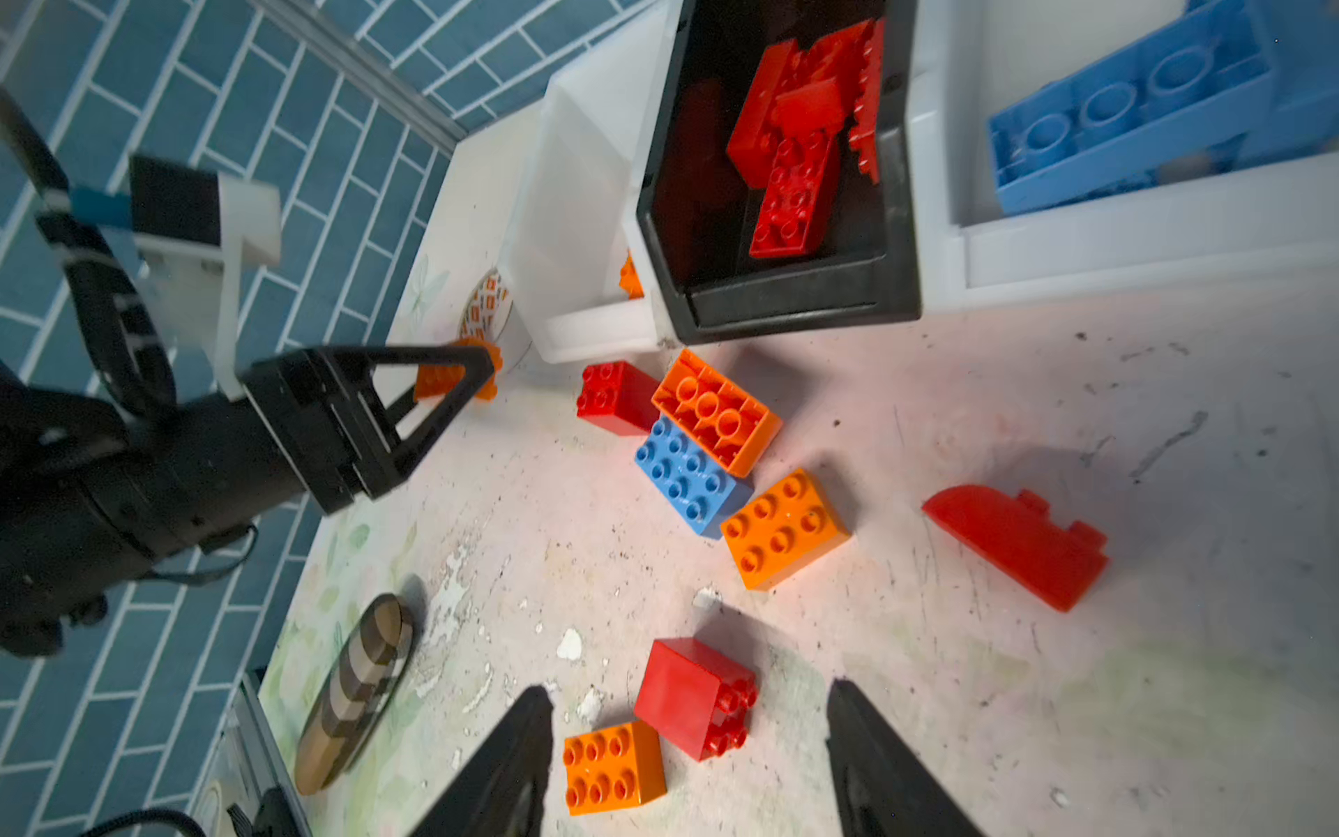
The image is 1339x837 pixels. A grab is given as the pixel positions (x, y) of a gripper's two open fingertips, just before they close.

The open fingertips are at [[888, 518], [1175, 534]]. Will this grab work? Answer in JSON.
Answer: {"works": true}

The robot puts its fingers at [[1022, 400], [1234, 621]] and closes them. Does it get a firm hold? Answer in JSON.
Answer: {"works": false, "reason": "slips"}

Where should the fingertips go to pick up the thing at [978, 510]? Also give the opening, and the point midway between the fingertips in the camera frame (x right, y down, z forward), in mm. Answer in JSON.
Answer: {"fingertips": [[972, 591], [1061, 480]], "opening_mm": 48, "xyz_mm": [122, 34, 168]}

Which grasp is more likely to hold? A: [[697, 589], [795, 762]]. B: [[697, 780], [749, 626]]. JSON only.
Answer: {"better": "B", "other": "slips"}

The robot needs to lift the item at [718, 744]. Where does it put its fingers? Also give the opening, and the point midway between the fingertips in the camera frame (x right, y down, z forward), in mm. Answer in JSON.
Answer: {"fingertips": [[674, 608], [752, 790]], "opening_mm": 79, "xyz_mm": [16, 112, 221]}

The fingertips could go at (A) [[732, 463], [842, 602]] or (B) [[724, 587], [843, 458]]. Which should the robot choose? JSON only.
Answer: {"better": "B", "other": "blocked"}

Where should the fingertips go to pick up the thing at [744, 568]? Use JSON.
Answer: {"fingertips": [[727, 583], [864, 492]]}

